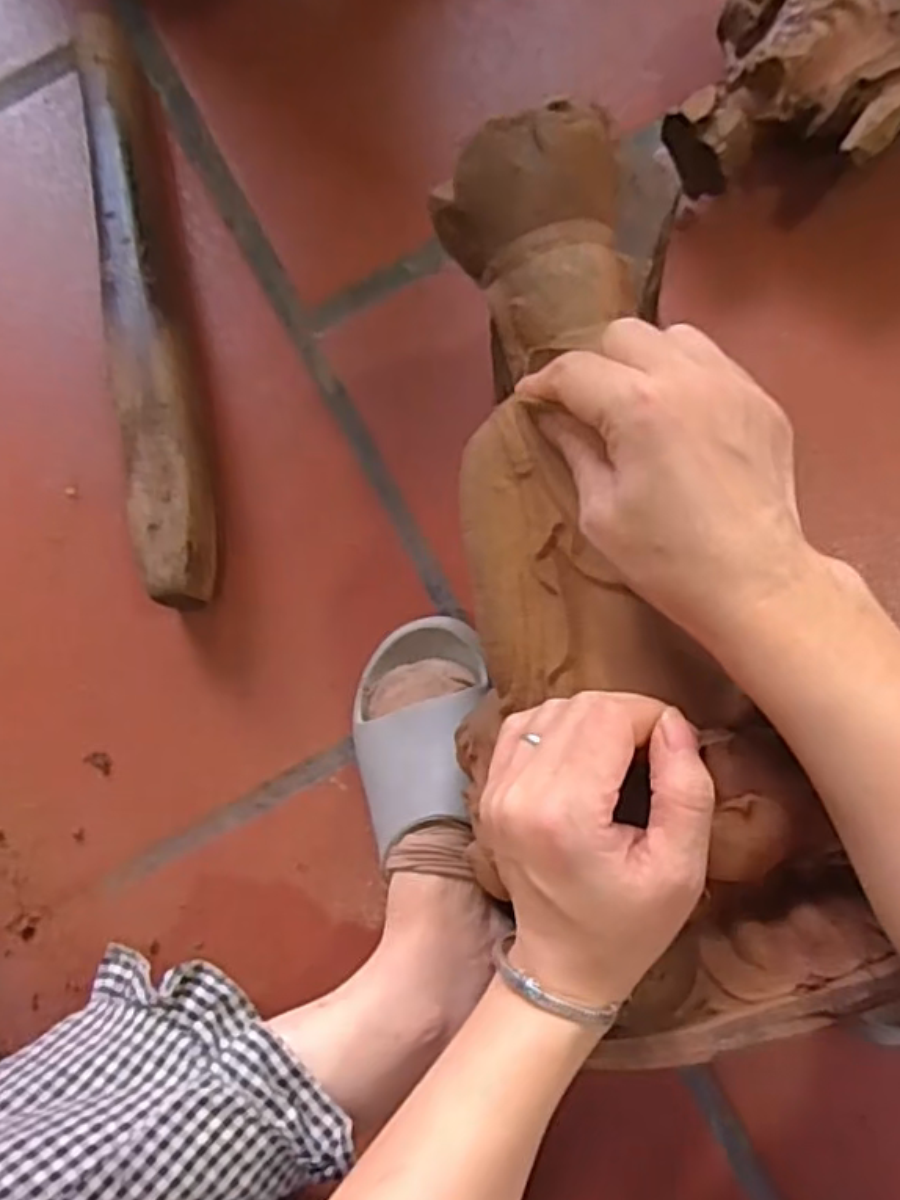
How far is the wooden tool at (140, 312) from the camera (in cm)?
57.3
